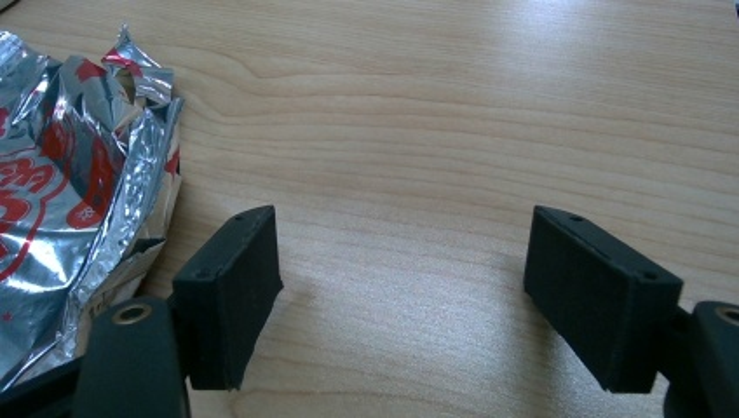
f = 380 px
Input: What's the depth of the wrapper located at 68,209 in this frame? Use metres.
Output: Close to 0.121 m.
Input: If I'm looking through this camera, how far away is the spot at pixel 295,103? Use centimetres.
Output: Looks like 15.6 cm.
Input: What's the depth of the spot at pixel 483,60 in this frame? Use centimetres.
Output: Its depth is about 15.9 cm.
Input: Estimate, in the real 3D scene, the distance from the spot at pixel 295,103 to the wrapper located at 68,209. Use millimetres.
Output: Close to 87 mm.
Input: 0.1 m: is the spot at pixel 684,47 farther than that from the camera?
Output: Yes.
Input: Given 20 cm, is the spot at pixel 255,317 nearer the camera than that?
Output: Yes.
